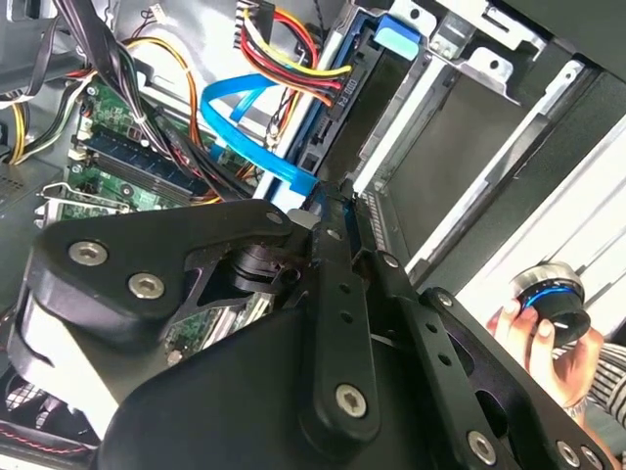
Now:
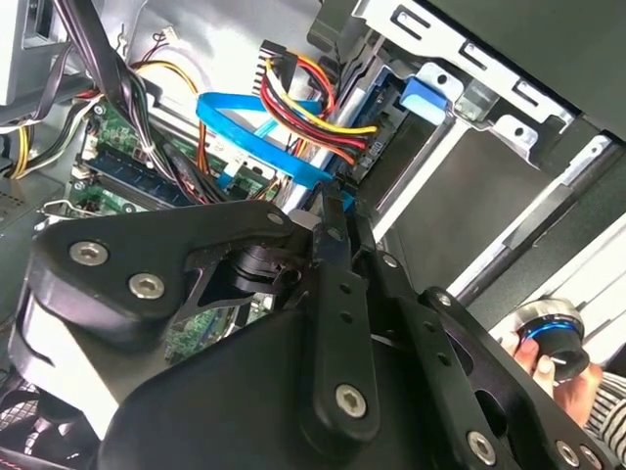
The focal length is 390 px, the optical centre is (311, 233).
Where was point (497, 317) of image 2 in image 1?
[485, 257]
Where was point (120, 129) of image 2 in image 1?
[114, 110]
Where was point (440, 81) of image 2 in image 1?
[413, 16]
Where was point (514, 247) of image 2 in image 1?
[496, 182]
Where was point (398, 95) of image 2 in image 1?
[372, 33]
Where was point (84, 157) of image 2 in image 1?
[80, 137]
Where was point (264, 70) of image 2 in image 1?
[243, 22]
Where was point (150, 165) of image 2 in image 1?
[144, 144]
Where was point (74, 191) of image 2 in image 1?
[72, 174]
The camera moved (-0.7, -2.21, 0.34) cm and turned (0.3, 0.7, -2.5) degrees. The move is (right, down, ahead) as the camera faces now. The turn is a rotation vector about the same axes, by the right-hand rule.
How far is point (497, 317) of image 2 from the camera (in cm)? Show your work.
Same point in image 1: (485, 257)
Lens distortion: small
Corrected for the turn = (485, 257) rotated by (-0.3, -0.7, 2.5) degrees = (478, 266)
Shift in y = 266 - 317 = -51 px
Pixels from centre = 266 - 233 = 33 px
Depth = (focal length × move down - pixels from centre × move ahead) / shift = (390 × (-2.21) - 33 × 0.34) / (-51) = (-861.9 - 11.22) / (-51) = -873.12 / (-51) = 17.1 cm
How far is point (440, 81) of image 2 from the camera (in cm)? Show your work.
Same point in image 1: (413, 16)
Lens distortion: small
Corrected for the turn = (413, 16) rotated by (-0.3, -0.7, 2.5) degrees = (417, 24)
Shift in y = 24 - 81 = -57 px
Pixels from centre = 24 - 233 = -209 px
Depth = (focal length × move down - pixels from centre × move ahead) / shift = (390 × (-2.21) - (-209) × 0.34) / (-57) = (-861.9 - (-71.06)) / (-57) = -790.84 / (-57) = 13.9 cm
